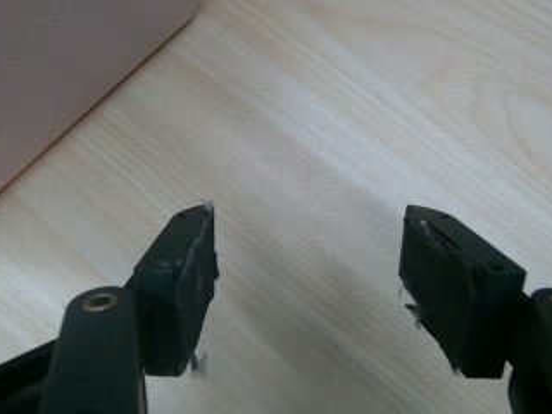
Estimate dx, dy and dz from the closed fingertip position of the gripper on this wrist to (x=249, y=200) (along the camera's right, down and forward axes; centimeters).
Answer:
(-1.8, -0.9, 2.3)

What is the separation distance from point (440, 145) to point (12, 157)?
0.154 m

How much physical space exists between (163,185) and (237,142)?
0.032 metres

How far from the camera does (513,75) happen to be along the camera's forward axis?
0.499 ft

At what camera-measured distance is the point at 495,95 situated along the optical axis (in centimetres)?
14.9

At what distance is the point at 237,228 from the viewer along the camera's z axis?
133 millimetres

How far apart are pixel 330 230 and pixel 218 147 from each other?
52 mm

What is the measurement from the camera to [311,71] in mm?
151

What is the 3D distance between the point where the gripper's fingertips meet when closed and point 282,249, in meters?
0.021

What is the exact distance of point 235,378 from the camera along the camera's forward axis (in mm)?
119

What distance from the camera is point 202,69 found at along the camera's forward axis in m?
0.150

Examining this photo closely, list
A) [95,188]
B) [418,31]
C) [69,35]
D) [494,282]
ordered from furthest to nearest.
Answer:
1. [418,31]
2. [95,188]
3. [69,35]
4. [494,282]

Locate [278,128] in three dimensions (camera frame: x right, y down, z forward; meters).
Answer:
(0.001, -0.030, 0.143)

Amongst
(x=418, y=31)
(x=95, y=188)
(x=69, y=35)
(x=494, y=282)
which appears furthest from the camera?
(x=418, y=31)

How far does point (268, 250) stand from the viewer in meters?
0.131

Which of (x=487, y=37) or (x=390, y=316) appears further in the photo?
(x=487, y=37)

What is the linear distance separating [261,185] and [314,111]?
0.121ft

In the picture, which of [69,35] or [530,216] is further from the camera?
[530,216]

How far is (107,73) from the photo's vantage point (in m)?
0.136

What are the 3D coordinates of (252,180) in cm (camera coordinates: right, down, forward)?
(-0.9, -1.0, 13.8)

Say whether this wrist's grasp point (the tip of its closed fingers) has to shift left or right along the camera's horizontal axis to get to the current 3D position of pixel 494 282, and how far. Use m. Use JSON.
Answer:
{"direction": "right", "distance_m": 0.031}

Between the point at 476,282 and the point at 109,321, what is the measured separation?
0.215 ft

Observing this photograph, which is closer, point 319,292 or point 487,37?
point 319,292

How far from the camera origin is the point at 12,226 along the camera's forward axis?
0.132 meters

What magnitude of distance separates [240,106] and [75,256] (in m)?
0.081

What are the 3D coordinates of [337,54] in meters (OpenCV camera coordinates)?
(0.025, -0.062, 0.153)

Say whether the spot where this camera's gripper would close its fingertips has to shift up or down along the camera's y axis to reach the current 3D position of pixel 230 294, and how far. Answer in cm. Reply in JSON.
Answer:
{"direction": "down", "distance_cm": 2.3}
